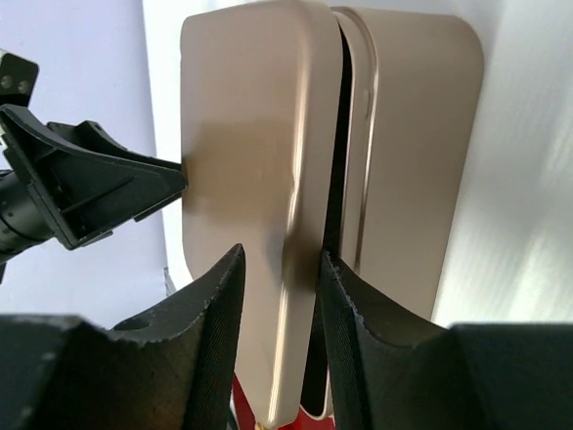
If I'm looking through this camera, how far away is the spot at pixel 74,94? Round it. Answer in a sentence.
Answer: From the viewpoint of this photo, the spot at pixel 74,94 is 61 centimeters away.
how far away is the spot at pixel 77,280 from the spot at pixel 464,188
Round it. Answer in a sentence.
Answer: The Euclidean distance from the spot at pixel 464,188 to the spot at pixel 77,280 measures 79 centimeters.
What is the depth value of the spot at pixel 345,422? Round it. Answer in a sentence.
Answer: The camera sees the spot at pixel 345,422 at a depth of 8 centimeters.
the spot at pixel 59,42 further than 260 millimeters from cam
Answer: yes
